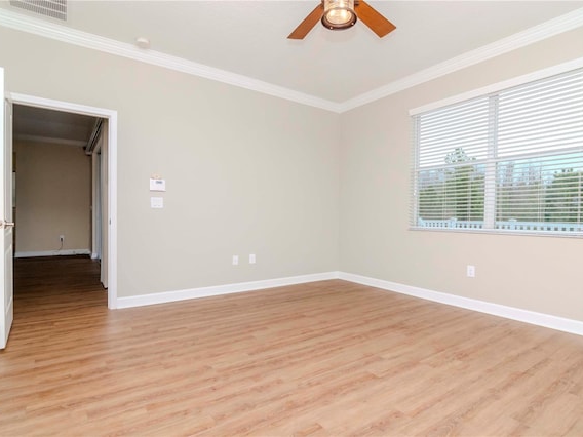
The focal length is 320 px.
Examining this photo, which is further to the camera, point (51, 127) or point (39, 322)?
point (51, 127)

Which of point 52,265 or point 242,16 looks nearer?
point 242,16

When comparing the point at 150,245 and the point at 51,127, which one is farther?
the point at 51,127

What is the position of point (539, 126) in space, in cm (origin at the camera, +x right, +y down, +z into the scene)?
(242, -90, 310)

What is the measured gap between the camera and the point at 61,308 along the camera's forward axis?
140 inches

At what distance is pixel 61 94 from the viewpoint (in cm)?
325

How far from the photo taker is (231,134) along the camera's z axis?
4.30m

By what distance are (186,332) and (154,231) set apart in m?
1.42

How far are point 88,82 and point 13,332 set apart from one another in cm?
247

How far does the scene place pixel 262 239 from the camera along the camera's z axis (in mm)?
4591

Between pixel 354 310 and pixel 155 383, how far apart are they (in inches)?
86.1

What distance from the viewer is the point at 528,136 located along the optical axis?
318 cm

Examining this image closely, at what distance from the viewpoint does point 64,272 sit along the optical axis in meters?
5.72

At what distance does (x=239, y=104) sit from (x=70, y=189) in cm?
605

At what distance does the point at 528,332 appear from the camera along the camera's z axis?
112 inches

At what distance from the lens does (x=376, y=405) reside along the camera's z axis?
176 cm

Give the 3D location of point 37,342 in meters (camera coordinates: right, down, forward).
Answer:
(-2.02, 0.98, 2.61)

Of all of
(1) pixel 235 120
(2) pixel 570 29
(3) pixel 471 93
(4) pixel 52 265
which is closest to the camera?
(2) pixel 570 29

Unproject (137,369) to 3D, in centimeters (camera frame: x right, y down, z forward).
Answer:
(-102, 100, 216)

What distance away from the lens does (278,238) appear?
475 cm

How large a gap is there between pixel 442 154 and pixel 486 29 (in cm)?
136

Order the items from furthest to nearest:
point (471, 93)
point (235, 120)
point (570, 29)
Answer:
point (235, 120)
point (471, 93)
point (570, 29)

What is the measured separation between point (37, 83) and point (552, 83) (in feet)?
16.2
